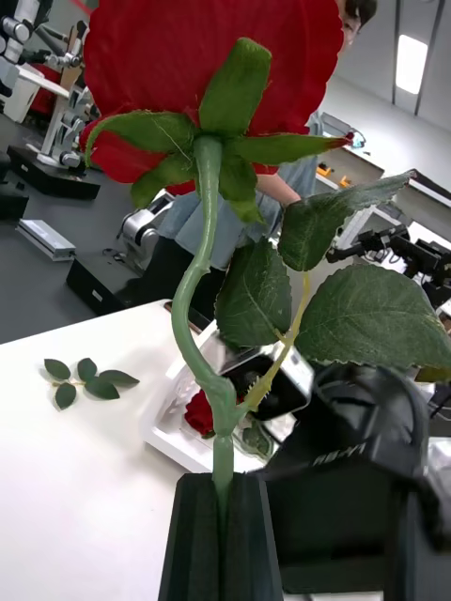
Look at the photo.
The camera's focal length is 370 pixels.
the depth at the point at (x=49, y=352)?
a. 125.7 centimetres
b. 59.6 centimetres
b
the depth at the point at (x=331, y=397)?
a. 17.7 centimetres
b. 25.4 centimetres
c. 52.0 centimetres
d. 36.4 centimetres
b
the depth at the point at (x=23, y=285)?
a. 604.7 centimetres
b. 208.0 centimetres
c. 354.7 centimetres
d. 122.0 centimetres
b
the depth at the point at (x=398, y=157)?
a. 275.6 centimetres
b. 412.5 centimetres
b
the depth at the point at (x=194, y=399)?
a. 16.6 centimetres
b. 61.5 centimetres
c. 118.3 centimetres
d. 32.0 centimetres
b
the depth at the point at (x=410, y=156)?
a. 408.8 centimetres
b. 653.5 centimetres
a
